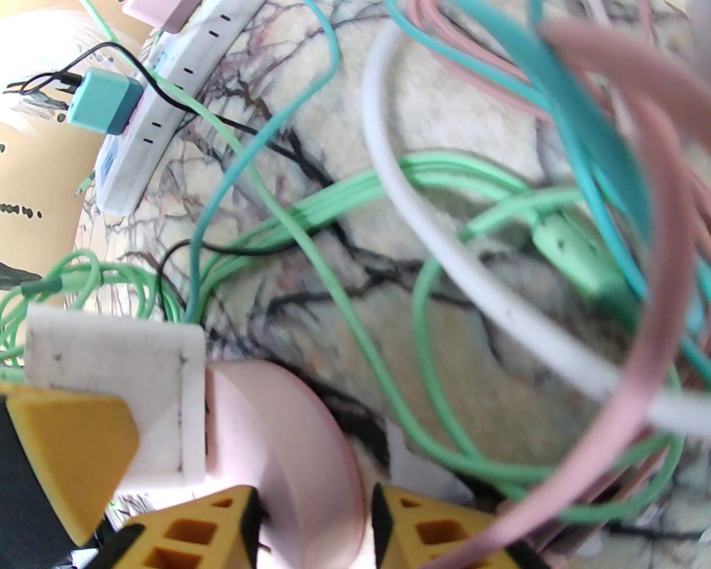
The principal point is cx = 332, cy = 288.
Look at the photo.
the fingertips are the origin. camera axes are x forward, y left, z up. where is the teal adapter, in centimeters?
(10.2, 14.6, 17.3)
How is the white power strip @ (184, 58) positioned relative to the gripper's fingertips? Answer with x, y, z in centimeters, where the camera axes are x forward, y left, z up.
(9.5, 8.6, 19.1)
